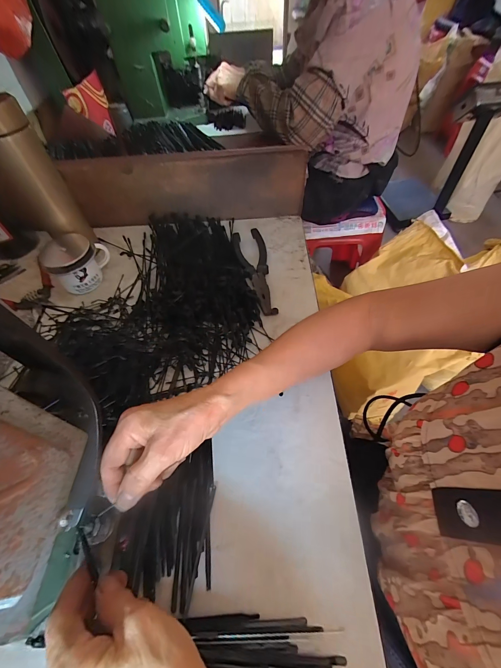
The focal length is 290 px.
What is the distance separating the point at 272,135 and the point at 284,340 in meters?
0.655

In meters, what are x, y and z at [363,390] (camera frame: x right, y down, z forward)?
(0.330, 0.165, 0.843)

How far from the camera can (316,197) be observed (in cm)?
87.7

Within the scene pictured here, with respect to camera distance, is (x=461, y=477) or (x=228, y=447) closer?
(x=461, y=477)

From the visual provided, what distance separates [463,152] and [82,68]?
4.733 ft

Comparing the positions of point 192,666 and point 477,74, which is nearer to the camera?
point 192,666

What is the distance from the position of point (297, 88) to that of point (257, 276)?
47.8 cm

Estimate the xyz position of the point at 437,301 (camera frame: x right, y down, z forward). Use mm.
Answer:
(169, -29, 260)

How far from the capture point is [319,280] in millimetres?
795

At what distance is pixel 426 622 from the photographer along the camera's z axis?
0.191 m

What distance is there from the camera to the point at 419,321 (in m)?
0.266

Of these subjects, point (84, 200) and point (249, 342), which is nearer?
point (249, 342)

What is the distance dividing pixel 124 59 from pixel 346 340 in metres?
0.909

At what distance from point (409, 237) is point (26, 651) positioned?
1.116m

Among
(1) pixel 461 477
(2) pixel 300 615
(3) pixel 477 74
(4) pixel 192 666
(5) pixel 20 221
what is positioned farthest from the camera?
(3) pixel 477 74

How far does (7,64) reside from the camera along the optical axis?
0.584 meters

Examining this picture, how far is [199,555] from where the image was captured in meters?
0.261

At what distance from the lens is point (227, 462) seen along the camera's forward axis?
29.8 centimetres

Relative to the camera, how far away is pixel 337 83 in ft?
2.013

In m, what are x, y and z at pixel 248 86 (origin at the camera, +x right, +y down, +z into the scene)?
(-0.005, -0.585, 0.679)

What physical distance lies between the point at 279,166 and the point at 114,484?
49.7cm

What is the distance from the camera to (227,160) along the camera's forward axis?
18.72 inches

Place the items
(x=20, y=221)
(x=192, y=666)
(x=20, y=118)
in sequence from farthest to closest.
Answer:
(x=20, y=221)
(x=20, y=118)
(x=192, y=666)
